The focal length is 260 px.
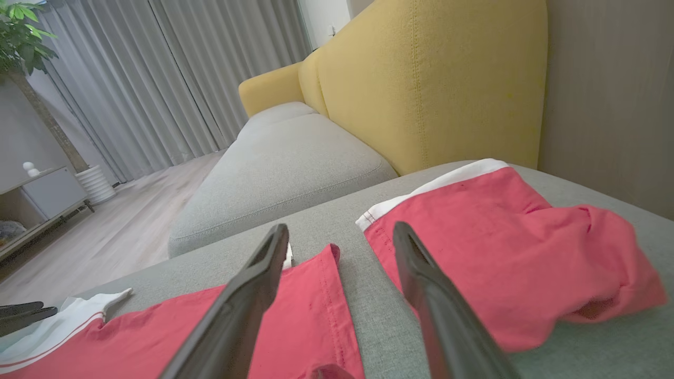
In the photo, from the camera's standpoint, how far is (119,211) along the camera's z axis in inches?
86.08

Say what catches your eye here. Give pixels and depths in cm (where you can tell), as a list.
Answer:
- mustard-yellow upholstered backrest (420, 78): 46.8 cm
- low grey cabinet (41, 195)
- green leafy plant (21, 31)
- white ribbed pot (95, 185): 256.5 cm

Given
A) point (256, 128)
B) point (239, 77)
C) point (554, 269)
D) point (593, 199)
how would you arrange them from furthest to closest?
point (239, 77)
point (256, 128)
point (593, 199)
point (554, 269)

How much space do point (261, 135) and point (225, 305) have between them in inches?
47.91

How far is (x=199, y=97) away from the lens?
10.191 ft

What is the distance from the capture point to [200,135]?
3.272m

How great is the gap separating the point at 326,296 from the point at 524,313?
13.5cm

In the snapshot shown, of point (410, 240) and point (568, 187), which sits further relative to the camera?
point (568, 187)

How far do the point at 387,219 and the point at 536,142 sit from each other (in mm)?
530

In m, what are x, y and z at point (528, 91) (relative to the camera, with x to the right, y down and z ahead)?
(0.373, -0.234, 0.499)

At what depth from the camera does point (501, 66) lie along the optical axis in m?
0.465

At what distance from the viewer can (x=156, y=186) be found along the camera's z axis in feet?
8.441

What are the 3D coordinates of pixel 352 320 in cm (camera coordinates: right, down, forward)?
(1.0, 8.4, 19.7)

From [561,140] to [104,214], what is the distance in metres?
3.073

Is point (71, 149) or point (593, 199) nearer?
point (593, 199)

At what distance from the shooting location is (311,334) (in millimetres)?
191

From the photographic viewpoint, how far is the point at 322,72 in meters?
1.276

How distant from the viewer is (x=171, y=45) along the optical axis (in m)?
2.833
